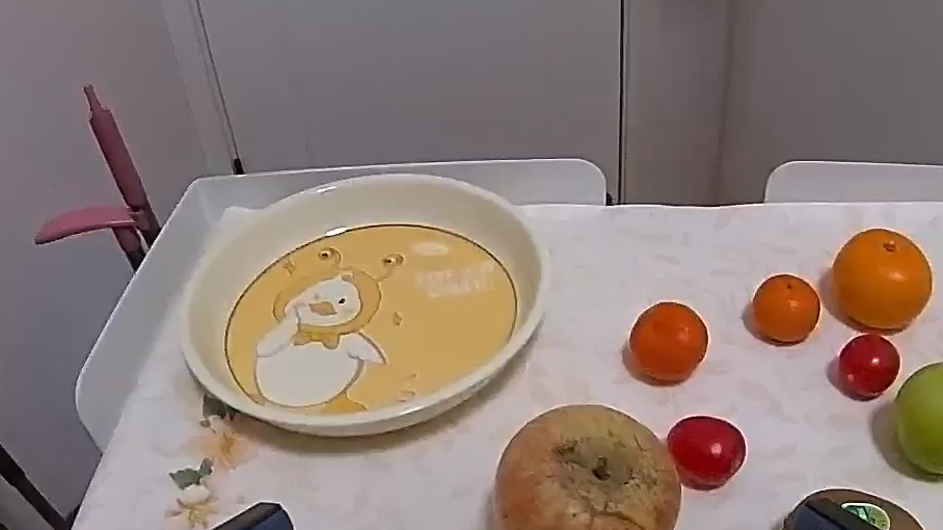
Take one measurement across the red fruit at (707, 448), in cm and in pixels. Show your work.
Actual size ≈ 3.3 cm
Opposite edges: (693, 416), (723, 484)
Apparent size = √((723 − 693)² + (484 − 416)²) = 74 px
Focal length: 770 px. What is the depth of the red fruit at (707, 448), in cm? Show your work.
Depth = focal length × actual size / apparent size = 770 × 3.3 / 74 = 34.3 cm
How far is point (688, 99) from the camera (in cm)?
136.7
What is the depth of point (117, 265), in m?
1.124
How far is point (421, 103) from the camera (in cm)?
137.6
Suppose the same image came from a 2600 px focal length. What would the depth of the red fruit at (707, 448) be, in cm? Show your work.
Depth = focal length × actual size / apparent size = 2600 × 3.3 / 74 = 115.9 cm
